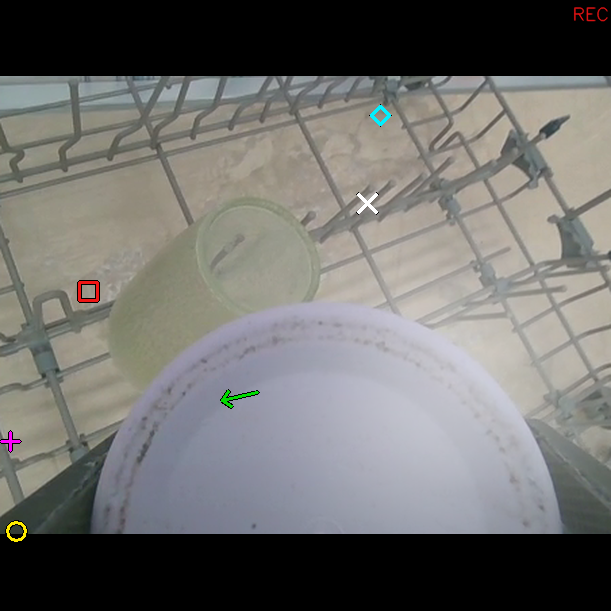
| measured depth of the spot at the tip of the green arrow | 3.2 in |
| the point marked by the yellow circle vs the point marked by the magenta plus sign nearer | the point marked by the yellow circle |
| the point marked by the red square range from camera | 13.8 in |
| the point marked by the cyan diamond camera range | 18.3 in |
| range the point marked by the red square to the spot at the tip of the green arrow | 11.8 in |
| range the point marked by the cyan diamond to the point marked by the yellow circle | 17.9 in |
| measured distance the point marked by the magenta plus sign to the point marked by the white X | 11.3 in |
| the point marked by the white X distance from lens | 16.2 in |
